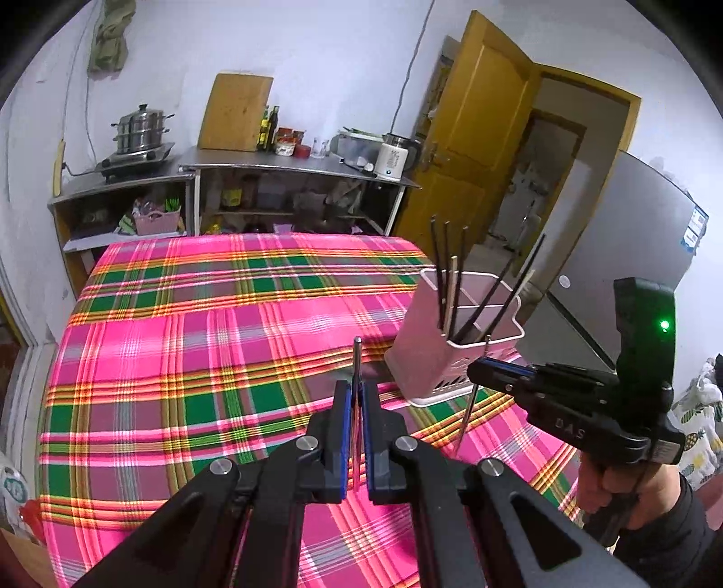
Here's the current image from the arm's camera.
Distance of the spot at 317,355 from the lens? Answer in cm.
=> Maybe 35.3 cm.
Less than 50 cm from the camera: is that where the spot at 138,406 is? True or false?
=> True.
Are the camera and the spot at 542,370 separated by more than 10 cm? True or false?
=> True.
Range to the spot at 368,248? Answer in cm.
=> Somewhere near 64.4 cm.
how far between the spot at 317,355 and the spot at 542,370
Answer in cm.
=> The distance is about 26.1 cm.
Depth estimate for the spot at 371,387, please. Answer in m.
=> About 0.112 m.
